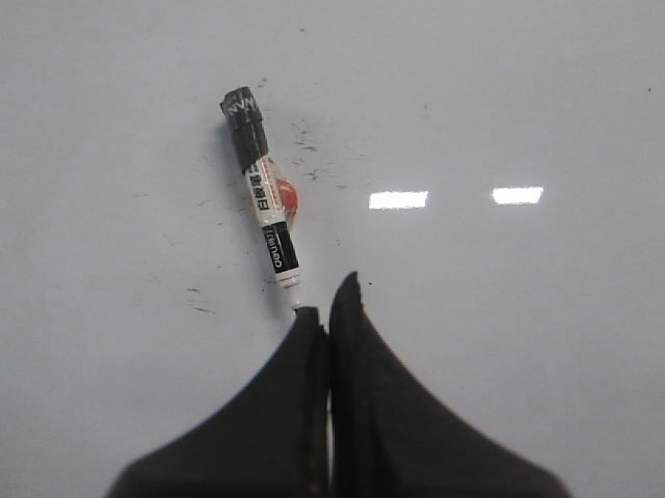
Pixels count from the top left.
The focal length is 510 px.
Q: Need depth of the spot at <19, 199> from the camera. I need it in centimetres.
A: 31.9 centimetres
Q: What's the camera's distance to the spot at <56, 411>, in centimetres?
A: 31.2 centimetres
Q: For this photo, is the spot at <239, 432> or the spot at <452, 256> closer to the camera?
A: The spot at <239, 432>
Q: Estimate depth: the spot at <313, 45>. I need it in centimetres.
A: 32.1 centimetres
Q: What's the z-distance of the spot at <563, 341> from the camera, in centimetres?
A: 30.4 centimetres
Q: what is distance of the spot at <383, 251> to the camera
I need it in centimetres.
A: 31.3 centimetres
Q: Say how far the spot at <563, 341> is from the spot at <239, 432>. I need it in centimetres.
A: 28.2 centimetres
